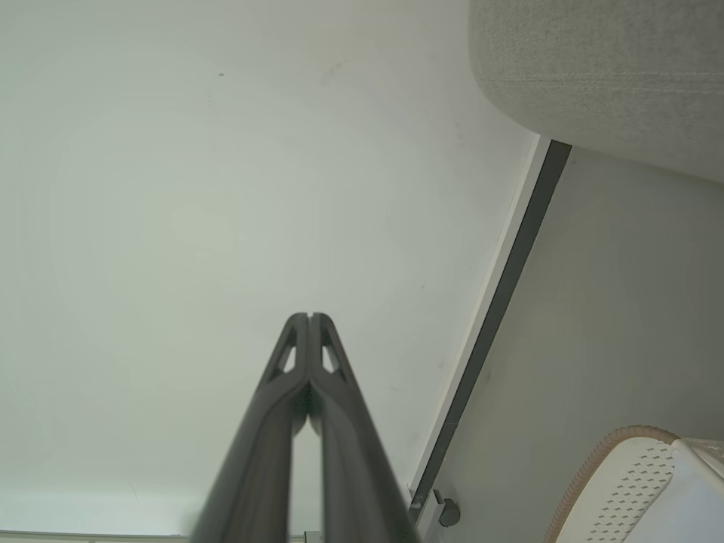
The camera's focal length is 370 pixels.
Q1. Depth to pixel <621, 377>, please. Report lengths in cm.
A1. About 56 cm

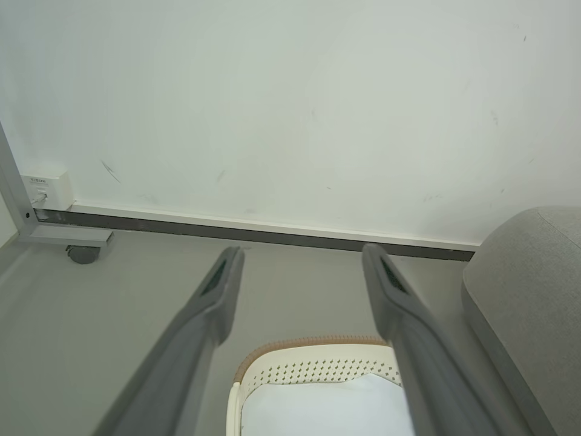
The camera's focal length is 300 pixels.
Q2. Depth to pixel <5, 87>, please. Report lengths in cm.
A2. About 61 cm

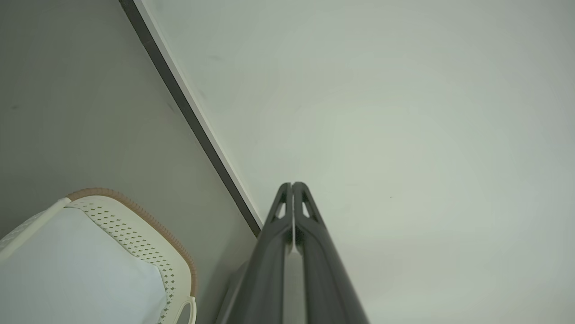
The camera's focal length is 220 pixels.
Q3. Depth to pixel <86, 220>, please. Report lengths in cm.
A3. About 35 cm

